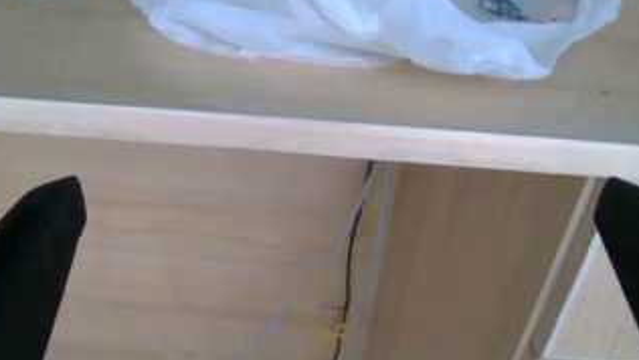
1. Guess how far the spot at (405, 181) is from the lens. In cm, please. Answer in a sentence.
From where the picture was taken, the spot at (405, 181) is about 78 cm away.
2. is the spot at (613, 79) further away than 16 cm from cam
yes
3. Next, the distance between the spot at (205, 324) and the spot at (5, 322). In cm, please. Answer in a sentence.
Measured in 3D, the distance from the spot at (205, 324) to the spot at (5, 322) is 94 cm.
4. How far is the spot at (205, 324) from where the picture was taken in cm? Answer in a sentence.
The picture puts the spot at (205, 324) at a depth of 100 cm.
